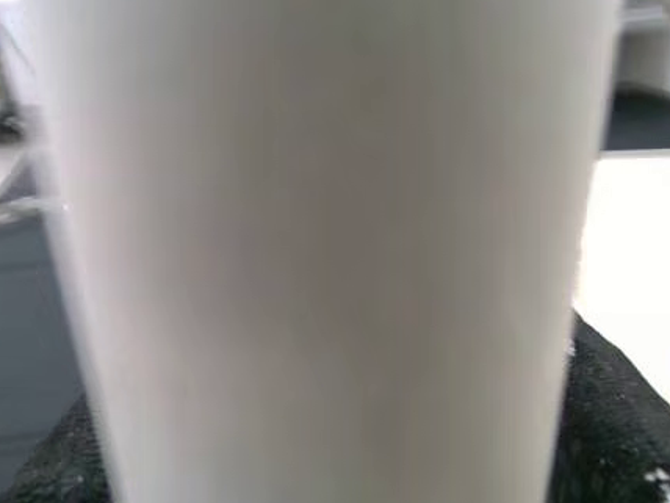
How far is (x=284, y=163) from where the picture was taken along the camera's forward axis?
47mm

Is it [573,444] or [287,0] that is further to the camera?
[573,444]

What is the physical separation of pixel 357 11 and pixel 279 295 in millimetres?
22

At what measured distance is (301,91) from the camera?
0.045m

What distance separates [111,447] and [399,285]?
0.030 metres

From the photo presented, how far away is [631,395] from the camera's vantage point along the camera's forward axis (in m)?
0.067

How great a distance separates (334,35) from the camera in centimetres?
4.4

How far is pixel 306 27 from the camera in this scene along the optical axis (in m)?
0.044

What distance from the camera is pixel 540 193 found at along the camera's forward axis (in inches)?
2.10

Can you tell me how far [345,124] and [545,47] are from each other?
16mm

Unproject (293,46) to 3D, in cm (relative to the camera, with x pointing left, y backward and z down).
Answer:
(0.3, -4.4, -1.4)

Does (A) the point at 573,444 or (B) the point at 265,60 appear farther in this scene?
(A) the point at 573,444

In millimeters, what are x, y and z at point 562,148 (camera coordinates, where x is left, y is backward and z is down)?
(-18, -53, -8)

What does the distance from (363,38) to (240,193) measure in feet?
0.047

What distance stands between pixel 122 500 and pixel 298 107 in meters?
0.039

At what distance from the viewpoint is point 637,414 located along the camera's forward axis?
64mm

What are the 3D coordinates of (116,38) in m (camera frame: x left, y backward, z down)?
(0.016, -0.045, -0.016)

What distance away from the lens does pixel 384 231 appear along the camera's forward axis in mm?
50

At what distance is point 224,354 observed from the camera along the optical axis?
0.172 feet
